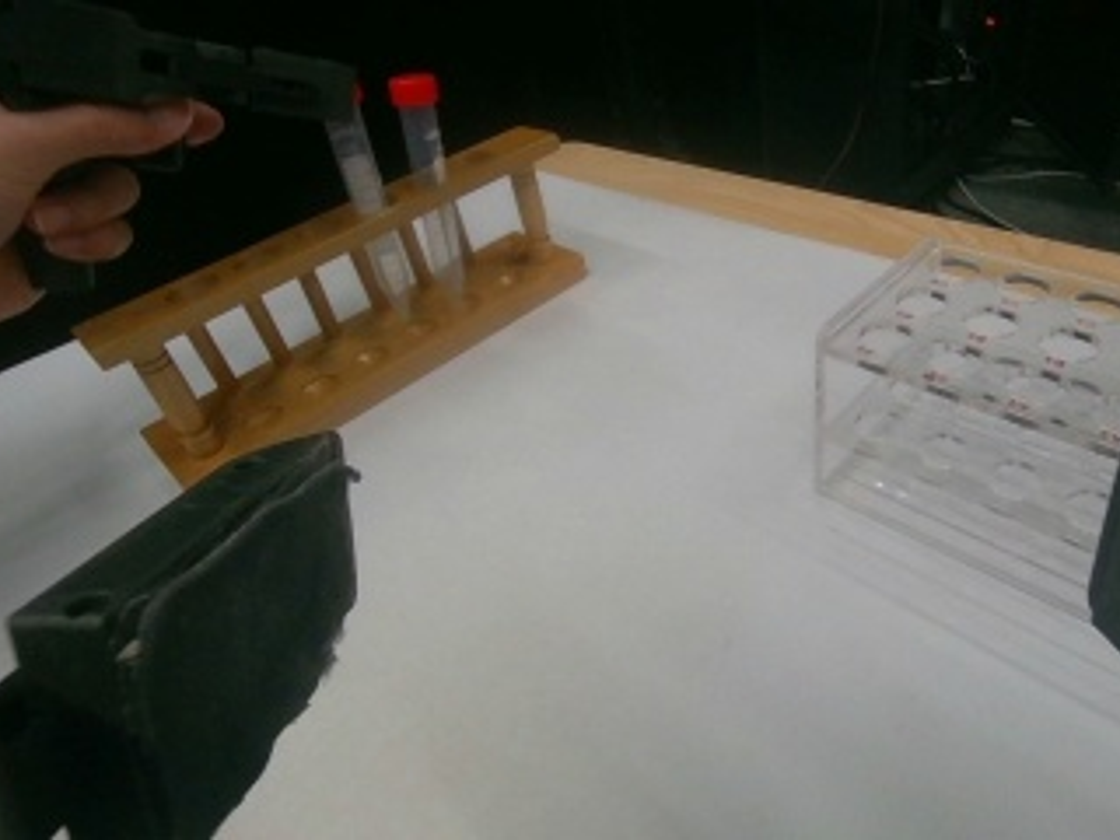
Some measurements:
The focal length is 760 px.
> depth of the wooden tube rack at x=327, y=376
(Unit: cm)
38.3 centimetres
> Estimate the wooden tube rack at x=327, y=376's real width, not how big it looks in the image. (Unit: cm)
8.7 centimetres
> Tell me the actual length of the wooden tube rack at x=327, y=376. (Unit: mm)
215 millimetres
